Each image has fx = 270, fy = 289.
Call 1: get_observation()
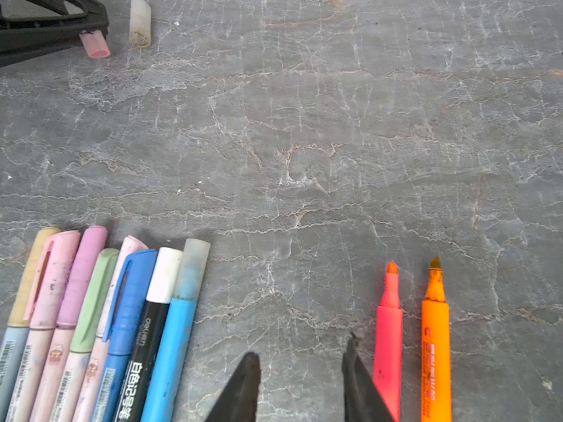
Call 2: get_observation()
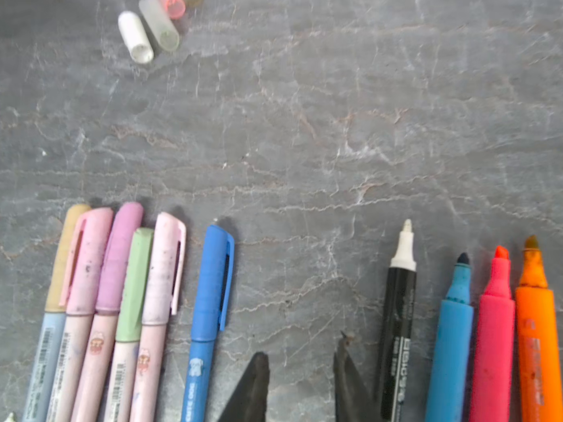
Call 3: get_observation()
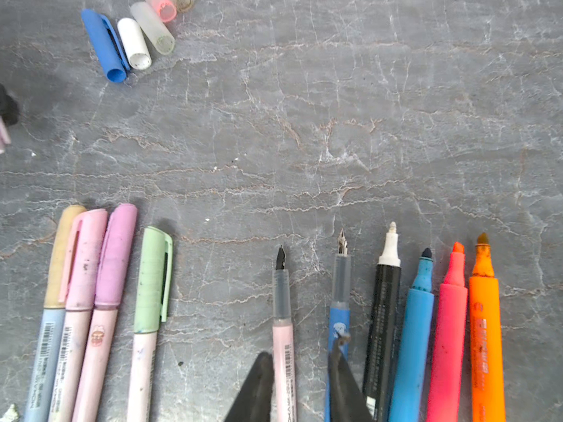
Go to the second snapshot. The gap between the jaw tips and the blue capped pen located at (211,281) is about 0.074 m.
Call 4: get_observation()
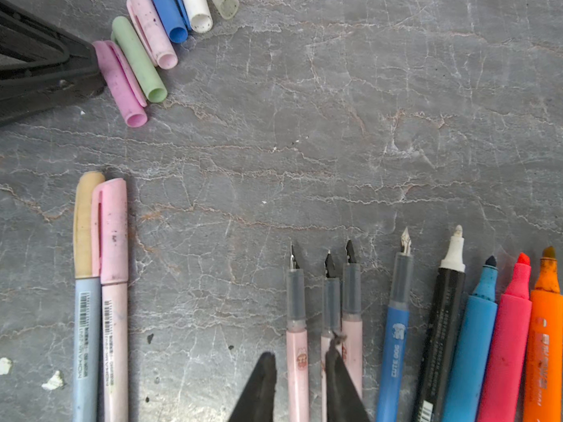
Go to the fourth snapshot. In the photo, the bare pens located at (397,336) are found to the right of the gripper.
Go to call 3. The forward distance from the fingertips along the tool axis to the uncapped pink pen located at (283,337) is 0.049 m.
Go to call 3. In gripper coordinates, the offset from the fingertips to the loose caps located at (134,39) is 0.119 m left, 0.106 m up and 0.167 m forward.
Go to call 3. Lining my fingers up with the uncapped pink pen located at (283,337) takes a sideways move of 0.008 m left.
